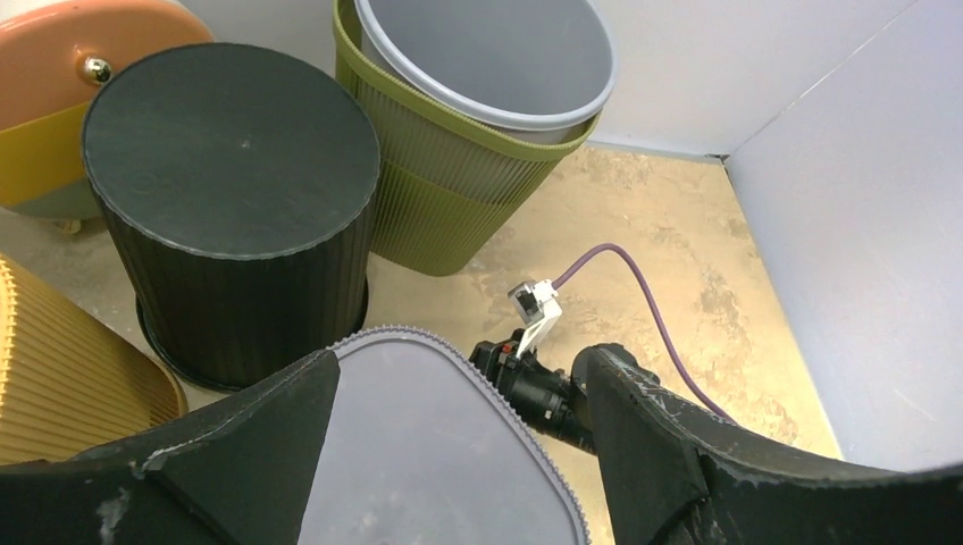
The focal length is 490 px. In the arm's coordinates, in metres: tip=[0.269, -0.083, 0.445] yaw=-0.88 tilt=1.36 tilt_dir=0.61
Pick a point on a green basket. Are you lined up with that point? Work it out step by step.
Green basket: pixel (462, 173)
Where the gripper would land if lowered straight down: (386, 439)
Offset right in the image ~ 0.053 m
Offset up in the image ~ 0.242 m
Image right, in the arm's axes = (cos(yaw), sin(yaw)) = (cos(-0.88), sin(-0.88)) = (0.637, -0.771)
Image up, in the arm's axes = (-sin(yaw), cos(yaw)) = (0.771, 0.637)
Move = offset right * image right + offset up * image up = 0.053 * (0.637, -0.771) + 0.242 * (0.771, 0.637) = (0.220, 0.113) m
New position = tip + move = (0.269, -0.083) + (0.220, 0.113) = (0.489, 0.030) m
Distance to move = sqrt(0.220**2 + 0.113**2) = 0.247 m
Lined up (within 0.02 m)? 0.247 >= 0.02, so no
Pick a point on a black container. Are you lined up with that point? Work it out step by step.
Black container: pixel (228, 136)
Where the gripper would land if lowered straight down: (386, 439)
Offset right in the image ~ -0.124 m
Offset up in the image ~ 0.195 m
Image right, in the arm's axes = (cos(yaw), sin(yaw)) = (cos(-0.88), sin(-0.88)) = (0.637, -0.771)
Image up, in the arm's axes = (-sin(yaw), cos(yaw)) = (0.771, 0.637)
Move = offset right * image right + offset up * image up = -0.124 * (0.637, -0.771) + 0.195 * (0.771, 0.637) = (0.071, 0.220) m
New position = tip + move = (0.269, -0.083) + (0.071, 0.220) = (0.340, 0.137) m
Distance to move = sqrt(0.071**2 + 0.220**2) = 0.231 m
Lined up (within 0.02 m)? 0.231 >= 0.02, so no
